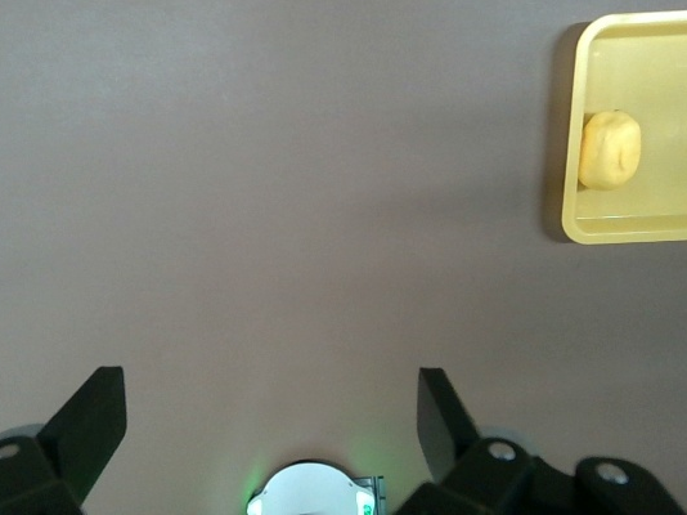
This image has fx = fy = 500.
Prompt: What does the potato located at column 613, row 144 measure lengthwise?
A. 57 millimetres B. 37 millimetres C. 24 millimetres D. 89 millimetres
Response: D

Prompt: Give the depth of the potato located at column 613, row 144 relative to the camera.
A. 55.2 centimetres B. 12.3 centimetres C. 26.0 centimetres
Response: A

